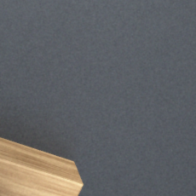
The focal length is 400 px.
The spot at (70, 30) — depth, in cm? From the viewpoint of this photo, the spot at (70, 30) is 15 cm away.
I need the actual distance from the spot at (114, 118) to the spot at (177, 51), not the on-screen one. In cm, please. The spot at (177, 51) lies at a distance from the spot at (114, 118) of about 3 cm.
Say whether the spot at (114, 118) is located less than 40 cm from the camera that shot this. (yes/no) Yes
